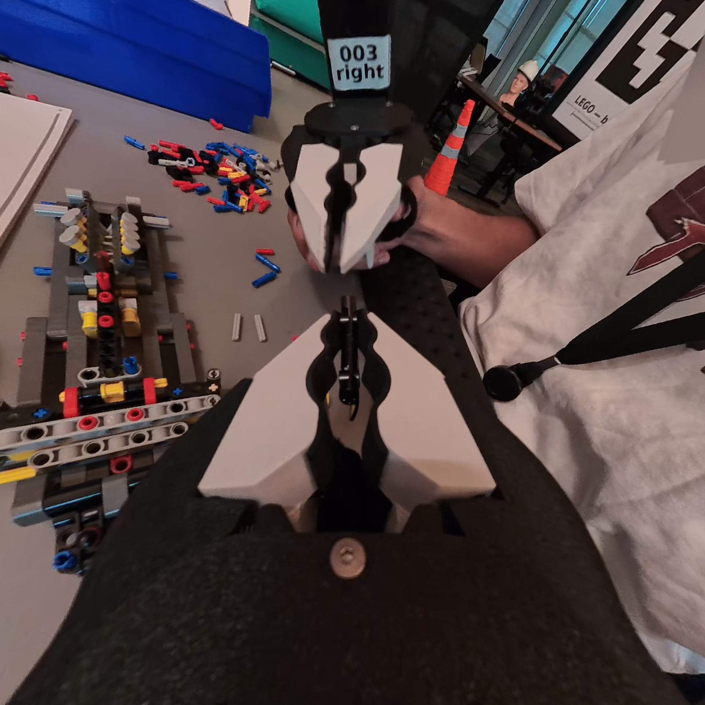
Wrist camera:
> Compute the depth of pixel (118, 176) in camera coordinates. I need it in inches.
10.0 inches
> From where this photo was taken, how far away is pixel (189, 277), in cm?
22.3 centimetres
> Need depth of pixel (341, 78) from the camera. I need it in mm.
203 millimetres
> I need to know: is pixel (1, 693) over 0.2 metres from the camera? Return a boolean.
false
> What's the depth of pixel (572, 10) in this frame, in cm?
413.3 centimetres
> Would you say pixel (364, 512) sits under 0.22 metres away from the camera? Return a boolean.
true
